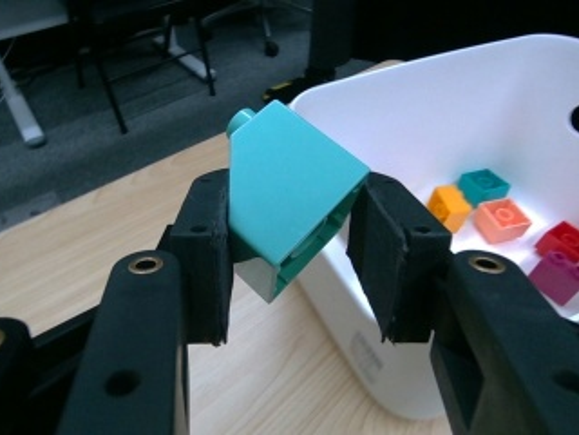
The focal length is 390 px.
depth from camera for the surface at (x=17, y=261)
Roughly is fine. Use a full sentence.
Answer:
From where the picture was taken, the surface at (x=17, y=261) is about 13 in away.
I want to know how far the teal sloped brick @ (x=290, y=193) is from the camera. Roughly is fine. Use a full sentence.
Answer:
Along the camera's viewing axis, the teal sloped brick @ (x=290, y=193) is 4 in out.
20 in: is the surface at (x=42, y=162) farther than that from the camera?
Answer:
Yes.
